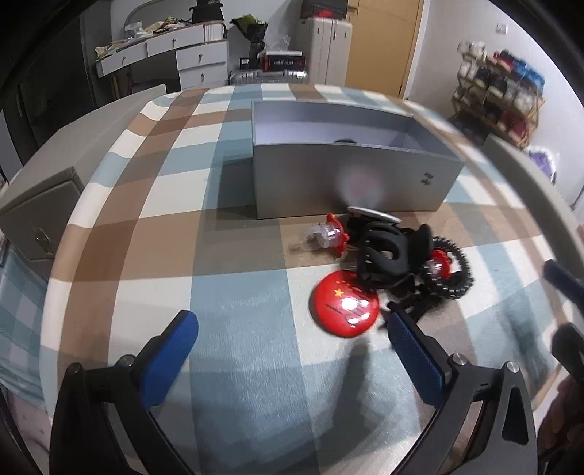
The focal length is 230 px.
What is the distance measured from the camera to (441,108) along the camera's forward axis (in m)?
1.434

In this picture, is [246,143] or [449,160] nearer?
[449,160]

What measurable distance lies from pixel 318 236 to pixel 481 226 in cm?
20.8

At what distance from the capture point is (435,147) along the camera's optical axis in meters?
0.179

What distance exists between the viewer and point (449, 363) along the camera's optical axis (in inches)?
2.37

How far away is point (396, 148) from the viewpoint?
13.4cm

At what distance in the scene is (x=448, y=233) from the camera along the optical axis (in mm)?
180

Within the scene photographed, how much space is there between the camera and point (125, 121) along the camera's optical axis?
243 millimetres

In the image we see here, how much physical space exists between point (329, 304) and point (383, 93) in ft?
8.334

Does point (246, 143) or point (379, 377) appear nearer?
point (379, 377)

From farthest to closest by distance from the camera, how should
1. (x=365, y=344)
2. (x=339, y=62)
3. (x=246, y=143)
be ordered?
1. (x=339, y=62)
2. (x=246, y=143)
3. (x=365, y=344)

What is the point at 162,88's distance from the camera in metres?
0.349

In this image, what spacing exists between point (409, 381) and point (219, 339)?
11.7cm

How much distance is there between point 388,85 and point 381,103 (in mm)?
2041

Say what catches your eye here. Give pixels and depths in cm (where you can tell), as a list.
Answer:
- grey safe (40,212)
- white badge (372,215): 14.4 cm
- round red badge (343,305): 12.8 cm
- open grey box (350,179): 15.3 cm
- checked cloth (237,256): 15.2 cm
- shoe rack (500,91)

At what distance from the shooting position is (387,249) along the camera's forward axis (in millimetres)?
129

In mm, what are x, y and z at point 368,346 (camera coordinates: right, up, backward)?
(45, -58, -120)

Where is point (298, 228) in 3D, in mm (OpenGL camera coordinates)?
(4, 16, -170)
